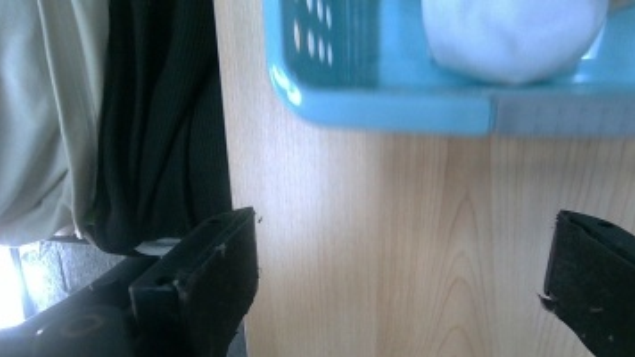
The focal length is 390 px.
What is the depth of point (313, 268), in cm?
22.0
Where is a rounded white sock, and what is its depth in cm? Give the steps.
Position in the image: (511, 34)
Opposite edges: (428, 41), (593, 41)
Size in pixels = 593 - 428 = 165 px
True size ≈ 6.8 cm
Depth = focal length · true size / size in pixels = 390 · 6.8 / 165 = 16.1 cm
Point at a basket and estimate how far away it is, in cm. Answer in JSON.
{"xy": [387, 107], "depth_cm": 11.4}
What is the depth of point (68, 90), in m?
0.206
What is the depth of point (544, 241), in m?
0.205
